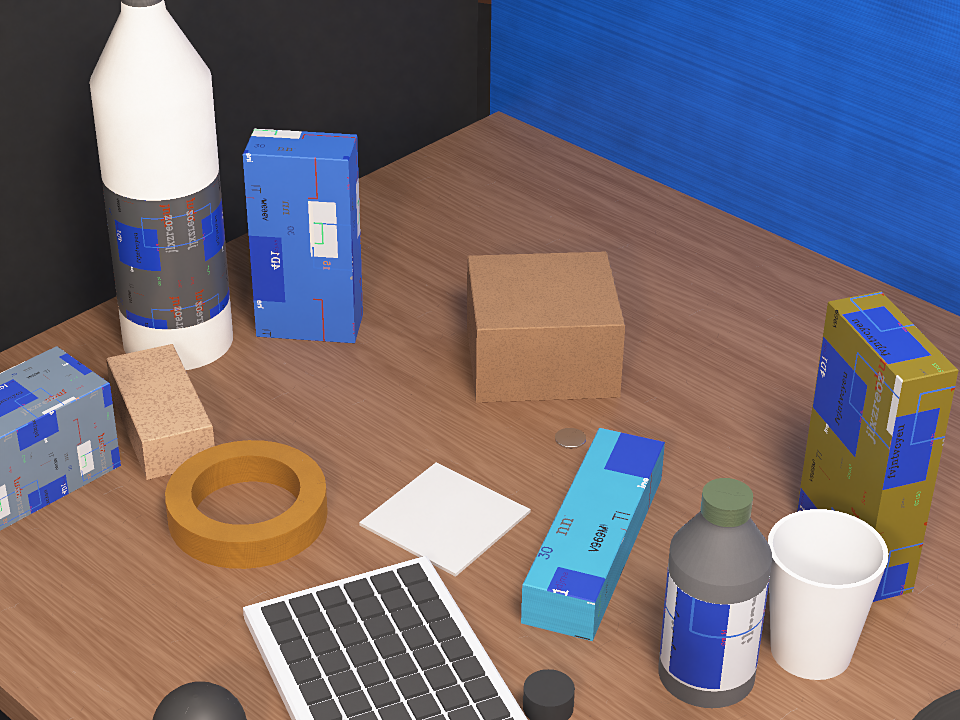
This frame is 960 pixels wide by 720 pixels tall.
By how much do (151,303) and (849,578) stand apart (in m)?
0.568

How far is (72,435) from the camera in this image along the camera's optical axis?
4.114ft

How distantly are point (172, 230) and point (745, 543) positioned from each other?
1.695 feet

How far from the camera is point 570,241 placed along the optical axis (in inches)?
61.68

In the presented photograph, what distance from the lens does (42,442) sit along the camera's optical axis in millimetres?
1236

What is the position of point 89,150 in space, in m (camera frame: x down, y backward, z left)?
(-0.173, -1.465, 0.322)

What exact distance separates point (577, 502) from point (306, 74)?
0.579 meters

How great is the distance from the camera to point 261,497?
127.6cm

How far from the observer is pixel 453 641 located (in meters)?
1.134

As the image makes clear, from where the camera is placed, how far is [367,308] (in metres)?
1.476

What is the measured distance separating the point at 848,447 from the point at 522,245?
472 mm

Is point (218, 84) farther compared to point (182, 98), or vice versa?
point (218, 84)

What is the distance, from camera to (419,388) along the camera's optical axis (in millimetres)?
1386

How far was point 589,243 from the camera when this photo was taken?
5.132 feet

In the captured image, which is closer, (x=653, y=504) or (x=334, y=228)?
(x=653, y=504)

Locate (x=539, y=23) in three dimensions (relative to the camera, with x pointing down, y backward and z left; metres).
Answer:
(-0.317, -1.676, -0.056)

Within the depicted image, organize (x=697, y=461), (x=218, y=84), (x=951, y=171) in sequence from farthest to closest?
(x=218, y=84) > (x=951, y=171) > (x=697, y=461)

